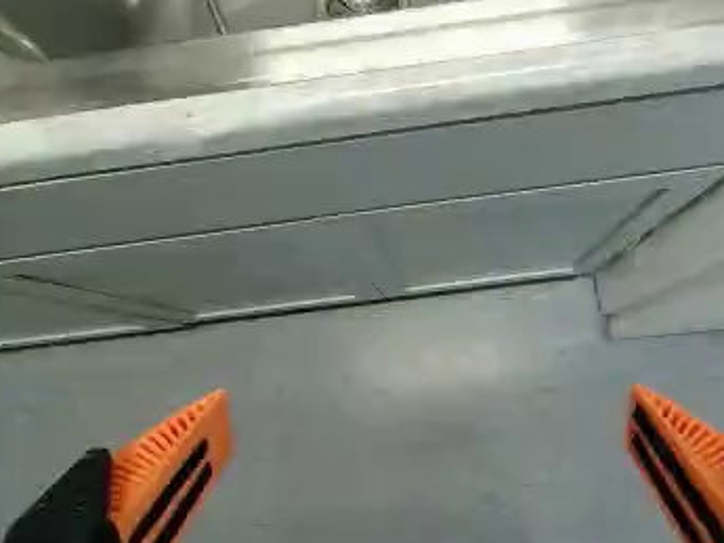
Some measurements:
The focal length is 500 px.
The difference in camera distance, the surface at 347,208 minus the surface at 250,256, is -144 millimeters.
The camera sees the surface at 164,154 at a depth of 374 millimeters.
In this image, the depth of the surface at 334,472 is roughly 1156 millimeters.
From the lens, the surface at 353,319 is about 1218 millimeters away.
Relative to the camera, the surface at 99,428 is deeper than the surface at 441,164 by 859 millimeters.
